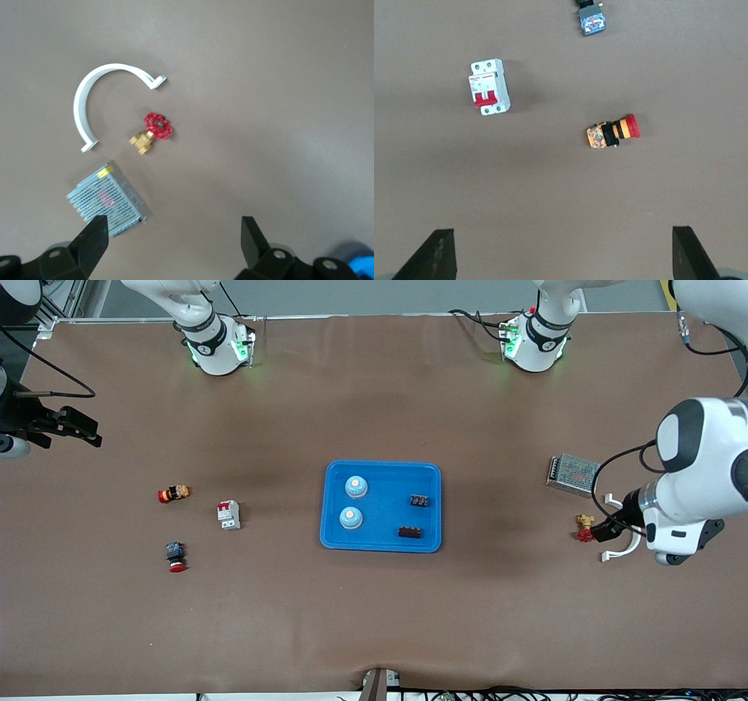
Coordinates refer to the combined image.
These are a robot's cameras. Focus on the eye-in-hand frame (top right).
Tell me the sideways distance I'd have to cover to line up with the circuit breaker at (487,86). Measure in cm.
12.3cm to the left.
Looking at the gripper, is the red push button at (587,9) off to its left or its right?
Right.
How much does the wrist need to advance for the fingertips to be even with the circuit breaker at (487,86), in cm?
Around 34.9cm.
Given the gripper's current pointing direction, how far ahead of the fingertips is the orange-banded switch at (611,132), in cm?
Around 39.1cm.
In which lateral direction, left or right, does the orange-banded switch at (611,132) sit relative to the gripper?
Right.
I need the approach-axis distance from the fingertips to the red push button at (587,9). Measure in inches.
Around 15.1in.
